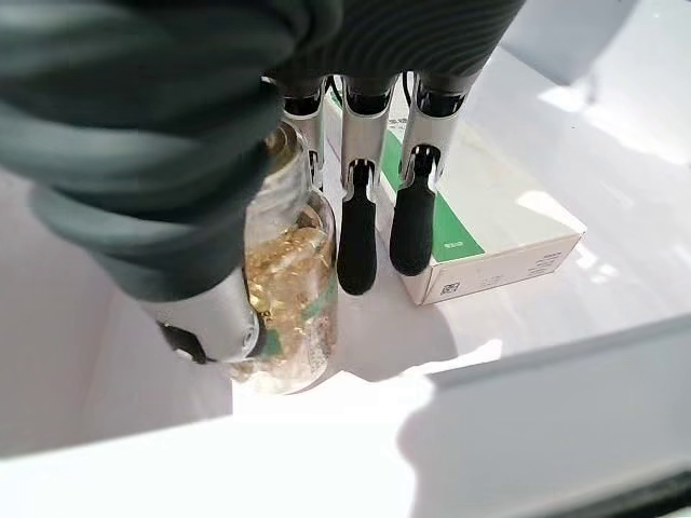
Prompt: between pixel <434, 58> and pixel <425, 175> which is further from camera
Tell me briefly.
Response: As for pixel <434, 58> and pixel <425, 175>, the farther away is pixel <425, 175>.

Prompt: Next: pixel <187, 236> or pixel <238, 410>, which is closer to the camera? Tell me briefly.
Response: For pixel <187, 236> versus pixel <238, 410>, closer to the camera is pixel <187, 236>.

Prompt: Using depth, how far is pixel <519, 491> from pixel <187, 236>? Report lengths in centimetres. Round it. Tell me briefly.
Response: A straight line from pixel <519, 491> to pixel <187, 236> would be 15 cm long.

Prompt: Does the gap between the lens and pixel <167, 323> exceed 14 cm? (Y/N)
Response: N

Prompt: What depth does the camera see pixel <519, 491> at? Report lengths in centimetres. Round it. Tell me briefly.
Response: From the viewpoint of this photo, pixel <519, 491> is 12 cm away.

